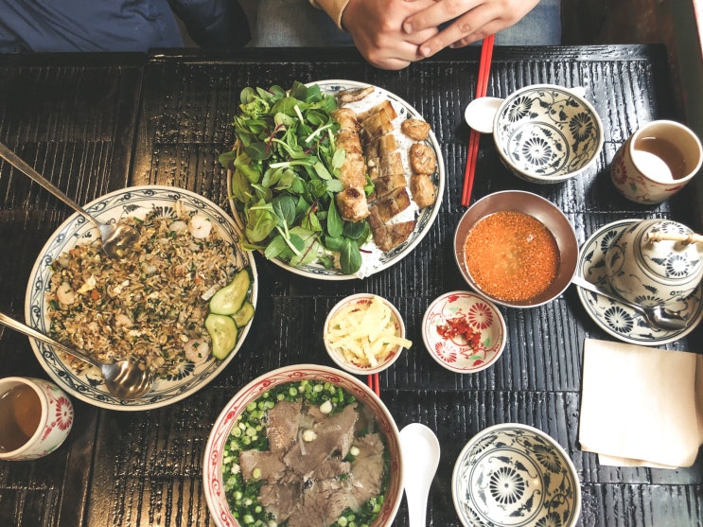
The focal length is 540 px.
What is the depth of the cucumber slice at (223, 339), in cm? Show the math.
Opposite edges: (212, 313), (224, 359)
Actual size ≈ 5.1 cm
Size in the image = √((224 − 212)² + (359 − 313)²) = 48 px
Depth = focal length × actual size ÷ size in the image = 540 × 5.1 ÷ 48 = 57.4 cm
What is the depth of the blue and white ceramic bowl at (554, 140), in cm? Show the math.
Opposite edges: (492, 134), (604, 134)
Actual size ≈ 13.5 cm
Size in the image = 604 − 492 = 112 px
Depth = focal length × actual size ÷ size in the image = 540 × 13.5 ÷ 112 = 65.1 cm
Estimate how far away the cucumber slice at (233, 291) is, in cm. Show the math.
Opposite edges: (210, 312), (249, 275)
Actual size ≈ 5.9 cm
Size in the image = √((249 − 210)² + (312 − 275)²) = 54 px
Depth = focal length × actual size ÷ size in the image = 540 × 5.9 ÷ 54 = 59.0 cm
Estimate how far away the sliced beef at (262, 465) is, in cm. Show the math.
Opposite edges: (239, 464), (286, 467)
Actual size ≈ 4.8 cm
Size in the image = √((286 − 239)² + (467 − 464)²) = 47 px
Depth = focal length × actual size ÷ size in the image = 540 × 4.8 ÷ 47 = 55.1 cm
